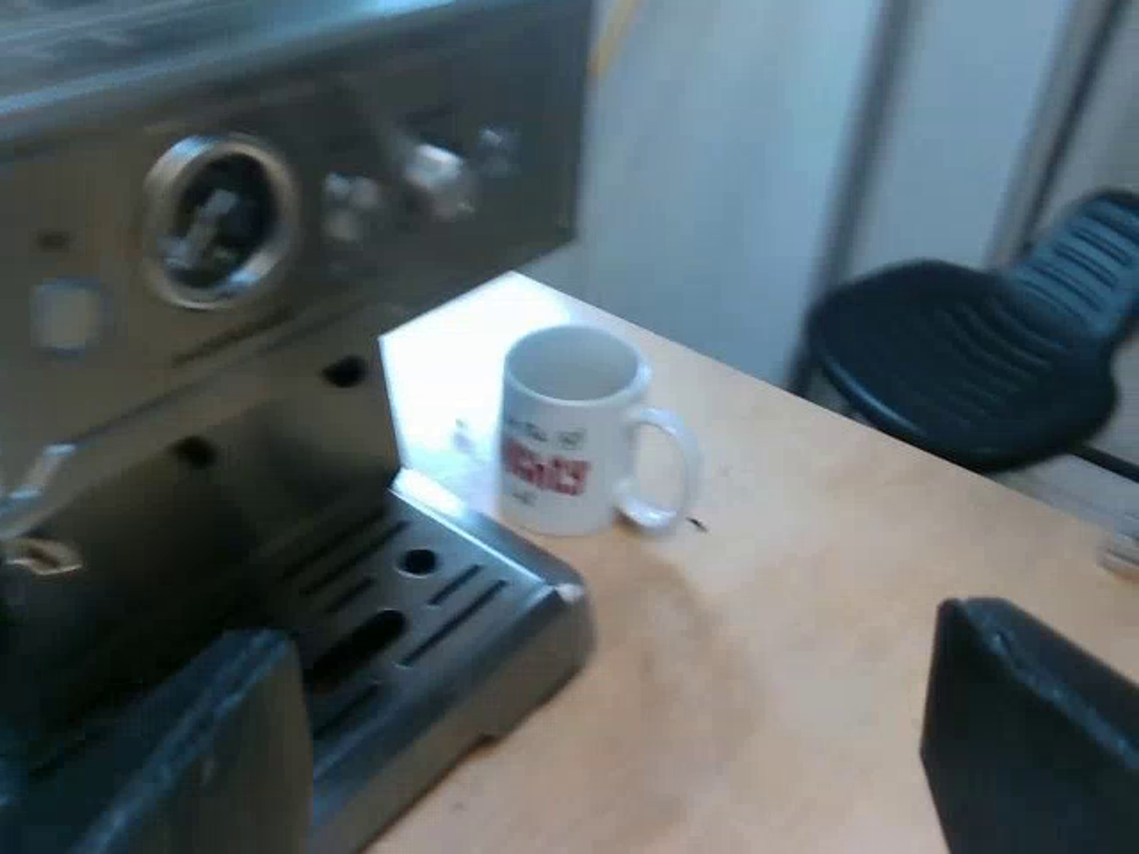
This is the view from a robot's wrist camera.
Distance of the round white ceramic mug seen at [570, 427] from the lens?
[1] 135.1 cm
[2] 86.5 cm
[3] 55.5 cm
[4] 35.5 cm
3
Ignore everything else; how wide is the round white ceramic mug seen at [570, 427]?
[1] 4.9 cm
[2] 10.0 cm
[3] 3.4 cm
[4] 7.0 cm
2
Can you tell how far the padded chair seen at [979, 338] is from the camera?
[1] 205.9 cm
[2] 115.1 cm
2
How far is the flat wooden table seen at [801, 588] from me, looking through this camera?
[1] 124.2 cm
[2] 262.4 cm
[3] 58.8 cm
3
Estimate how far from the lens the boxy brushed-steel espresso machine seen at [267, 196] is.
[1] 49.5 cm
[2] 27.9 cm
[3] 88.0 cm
2
